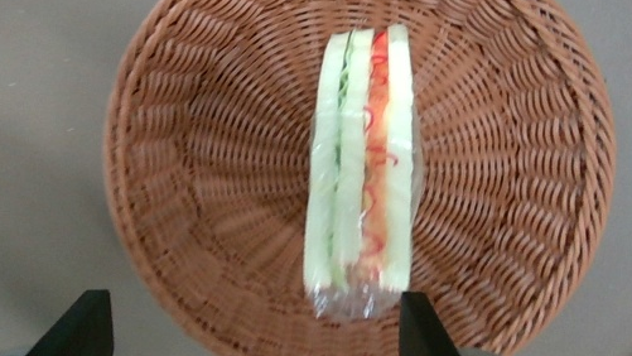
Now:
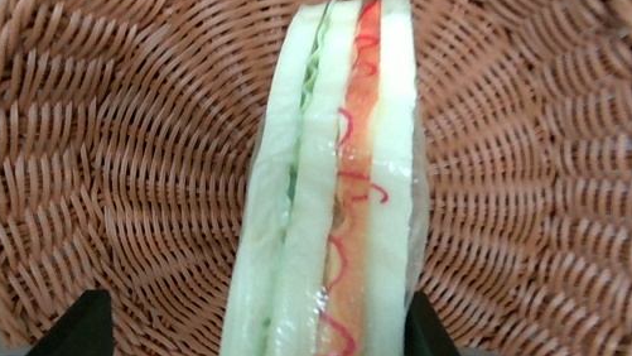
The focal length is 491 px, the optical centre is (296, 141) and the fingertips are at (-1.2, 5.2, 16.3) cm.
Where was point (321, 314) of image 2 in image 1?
[362, 229]
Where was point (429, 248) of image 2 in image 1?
[426, 200]
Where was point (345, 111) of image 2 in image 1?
[368, 109]
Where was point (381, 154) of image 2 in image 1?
[392, 135]
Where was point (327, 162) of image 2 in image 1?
[359, 142]
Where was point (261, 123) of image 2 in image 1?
[312, 117]
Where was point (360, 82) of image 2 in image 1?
[376, 89]
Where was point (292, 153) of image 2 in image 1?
[336, 137]
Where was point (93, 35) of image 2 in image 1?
[189, 58]
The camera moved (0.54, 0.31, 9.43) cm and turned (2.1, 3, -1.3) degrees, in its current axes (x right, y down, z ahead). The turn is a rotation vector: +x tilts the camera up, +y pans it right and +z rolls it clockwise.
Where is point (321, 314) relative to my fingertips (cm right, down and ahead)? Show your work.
In image 1: (362, 229)
Lens distortion: small
Corrected for the turn = (362, 229) rotated by (-2.1, -3, 1.3) degrees = (334, 248)
Parallax in y = 248 - 314 = -66 px
Pixels from centre = 248 - 141 = 107 px
Depth = (focal length * move down - pixels from centre * move ahead) / parallax = (491 * 0.31 - 107 * 9.43) / (-66) = (152.21 - 1009.01) / (-66) = -856.8 / (-66) = 13.0 cm
Right of the camera = (x - centre x) * depth / focal length = (321 - 296) * 13.0 / 491 = 0.7 cm
Down from the camera = (y - centre y) * depth / focal length = (314 - 141) * 13.0 / 491 = 4.6 cm
From the fingertips = (right, down, depth) - fingertips = (0.7, 4.6, 13.0) - (-1.2, 5.2, 16.3) = (1.9, -0.6, -3.3) cm
Is that point where the fingertips would close? maybe
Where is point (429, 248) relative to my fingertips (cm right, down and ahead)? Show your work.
In image 1: (426, 200)
Lens distortion: small
Corrected for the turn = (426, 200) rotated by (-2.1, -3, 1.3) degrees = (398, 220)
Parallax in x = 398 - 429 = -31 px
Pixels from centre = 398 - 296 = 102 px
Depth = (focal length * move right - pixels from centre * move ahead) / parallax = (491 * 0.54 - 102 * 9.43) / (-31) = (265.14 - 961.86) / (-31) = -696.72 / (-31) = 22.5 cm
Right of the camera = (x - centre x) * depth / focal length = (429 - 296) * 22.5 / 491 = 6.1 cm
Down from the camera = (y - centre y) * depth / focal length = (248 - 141) * 22.5 / 491 = 4.9 cm
From the fingertips = (right, down, depth) - fingertips = (6.1, 4.9, 22.5) - (-1.2, 5.2, 16.3) = (7.3, -0.3, 6.2) cm
Is that point where the fingertips would close? no
